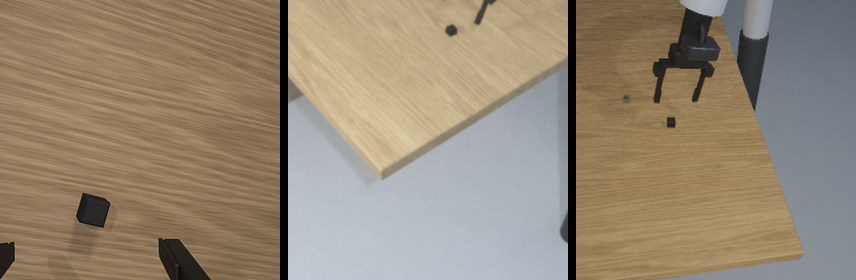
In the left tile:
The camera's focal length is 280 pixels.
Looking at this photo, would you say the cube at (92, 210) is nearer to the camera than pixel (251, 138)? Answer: yes
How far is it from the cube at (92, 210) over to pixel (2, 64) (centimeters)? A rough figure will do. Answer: 12
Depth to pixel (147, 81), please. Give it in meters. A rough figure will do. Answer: 0.22
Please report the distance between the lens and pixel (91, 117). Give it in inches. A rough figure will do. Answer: 8
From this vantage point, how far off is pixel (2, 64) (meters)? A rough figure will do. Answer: 0.18
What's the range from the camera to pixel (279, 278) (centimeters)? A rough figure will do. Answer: 27
